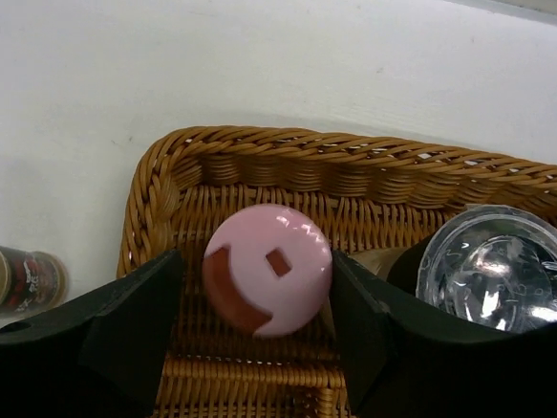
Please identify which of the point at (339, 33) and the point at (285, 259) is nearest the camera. point at (285, 259)
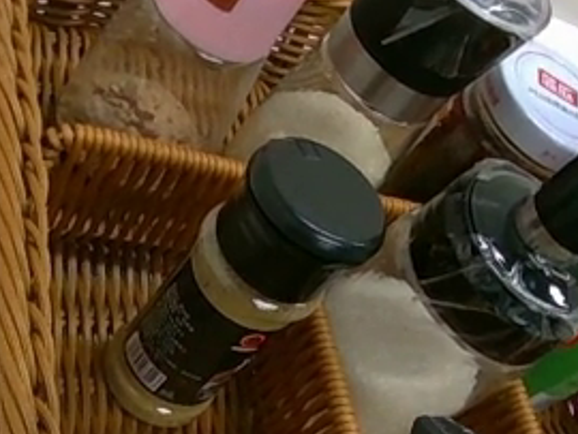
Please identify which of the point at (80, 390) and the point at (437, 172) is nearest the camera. point at (80, 390)
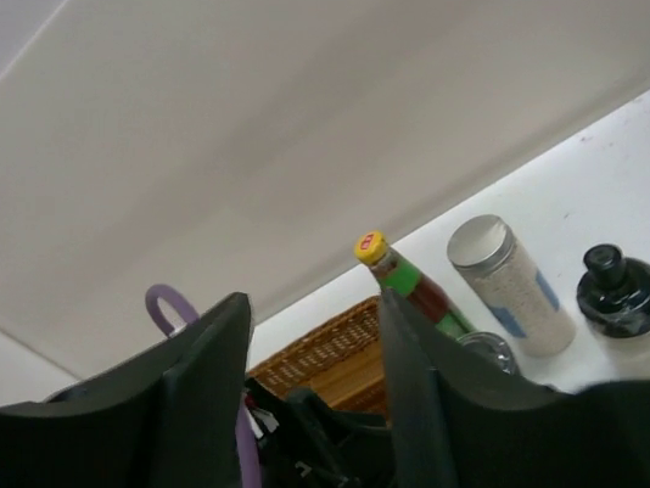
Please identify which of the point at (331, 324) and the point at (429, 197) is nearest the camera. point at (331, 324)
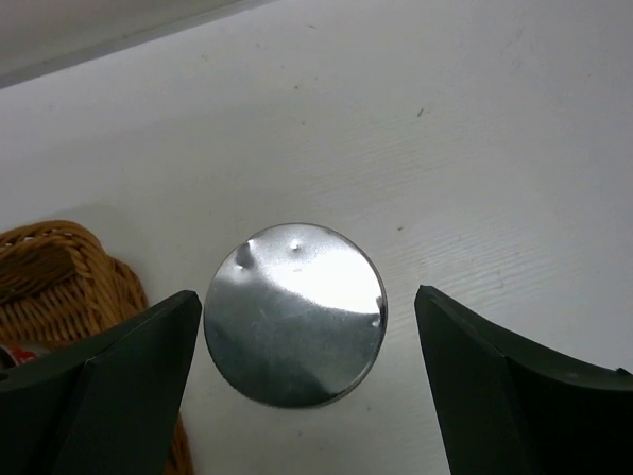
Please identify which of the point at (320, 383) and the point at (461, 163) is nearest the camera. point at (320, 383)
